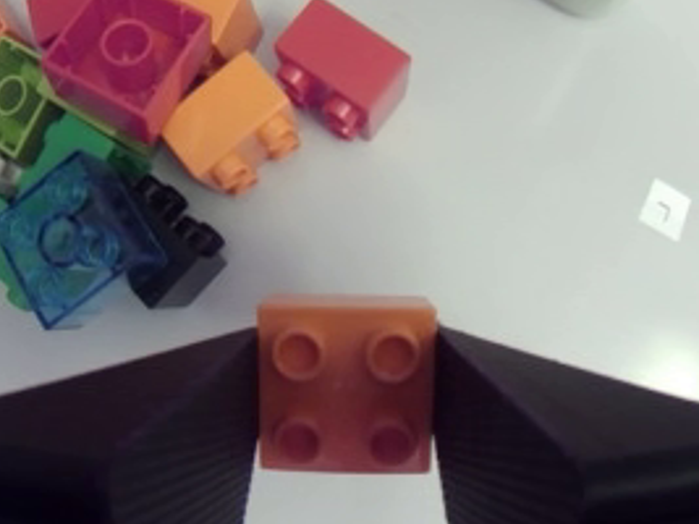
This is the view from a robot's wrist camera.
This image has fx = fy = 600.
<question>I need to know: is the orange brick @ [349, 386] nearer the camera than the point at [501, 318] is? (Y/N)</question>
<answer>Y.</answer>
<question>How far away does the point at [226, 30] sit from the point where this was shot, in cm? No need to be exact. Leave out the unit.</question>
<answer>15</answer>
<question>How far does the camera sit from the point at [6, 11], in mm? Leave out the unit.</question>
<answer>172</answer>
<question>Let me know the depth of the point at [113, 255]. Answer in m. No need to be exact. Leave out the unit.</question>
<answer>0.13</answer>
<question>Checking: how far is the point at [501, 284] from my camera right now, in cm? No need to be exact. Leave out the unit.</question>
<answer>17</answer>
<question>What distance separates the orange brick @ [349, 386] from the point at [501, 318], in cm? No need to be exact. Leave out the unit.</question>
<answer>8</answer>
